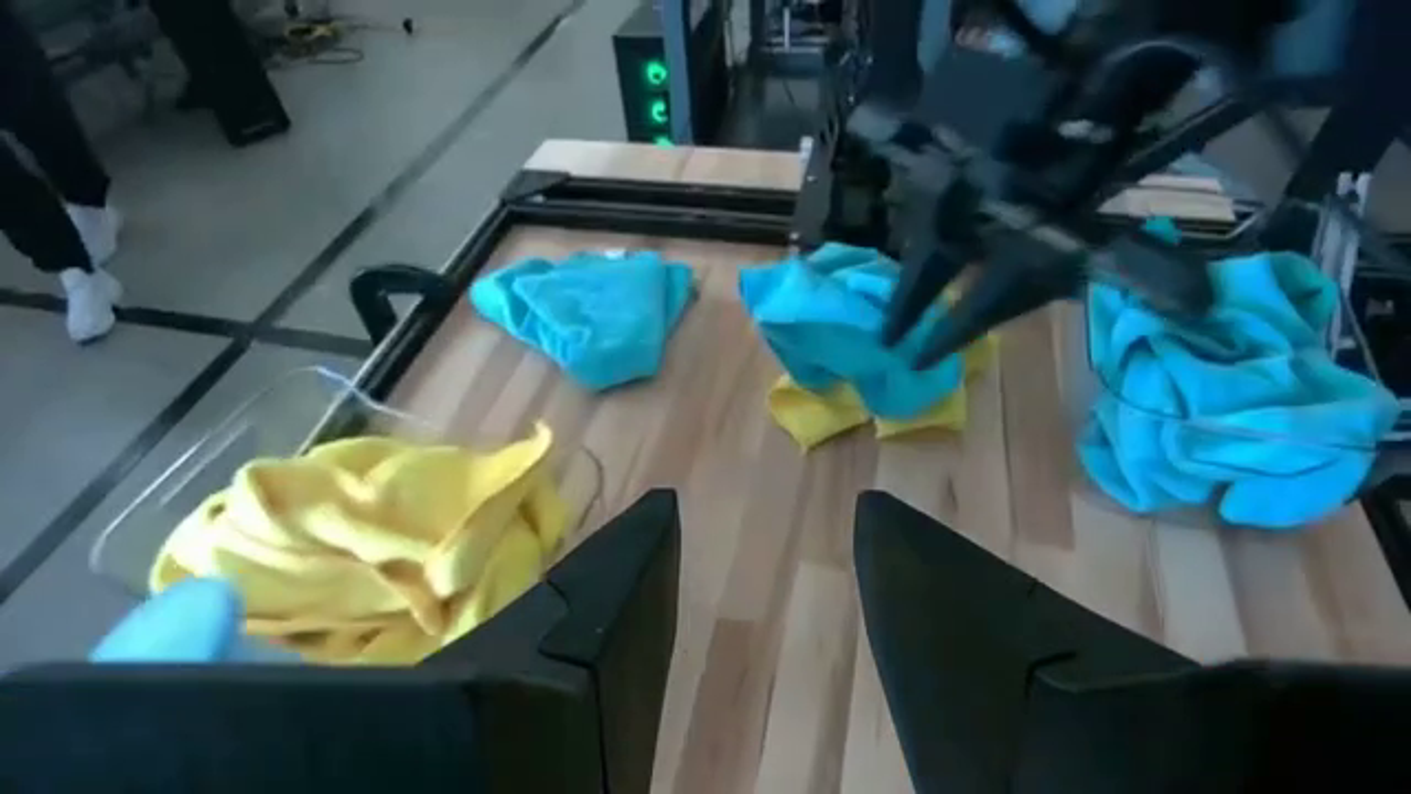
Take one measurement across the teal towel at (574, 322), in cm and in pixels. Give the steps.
Actual size ≈ 16.6 cm
Edges: (494, 322), (677, 322)
Size in the image = 677 − 494 = 183 px
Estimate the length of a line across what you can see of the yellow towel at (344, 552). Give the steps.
Actual size ≈ 21.5 cm
Edges: (153, 567), (560, 537)
Size in the image = √((560 − 153)² + (567 − 537)²) = 408 px
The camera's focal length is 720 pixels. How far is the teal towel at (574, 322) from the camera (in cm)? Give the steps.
Distance = focal length × actual size ÷ size in the image = 720 × 16.6 ÷ 183 = 65.3 cm
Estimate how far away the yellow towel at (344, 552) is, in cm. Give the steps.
Distance = focal length × actual size ÷ size in the image = 720 × 21.5 ÷ 408 = 37.9 cm
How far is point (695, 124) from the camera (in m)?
1.983
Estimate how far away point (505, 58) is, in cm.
351.3
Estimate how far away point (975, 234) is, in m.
0.337
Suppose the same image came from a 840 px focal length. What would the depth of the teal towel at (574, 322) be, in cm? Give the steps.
Distance = focal length × actual size ÷ size in the image = 840 × 16.6 ÷ 183 = 76.2 cm
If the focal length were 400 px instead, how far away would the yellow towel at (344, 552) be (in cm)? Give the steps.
Distance = focal length × actual size ÷ size in the image = 400 × 21.5 ÷ 408 = 21.1 cm
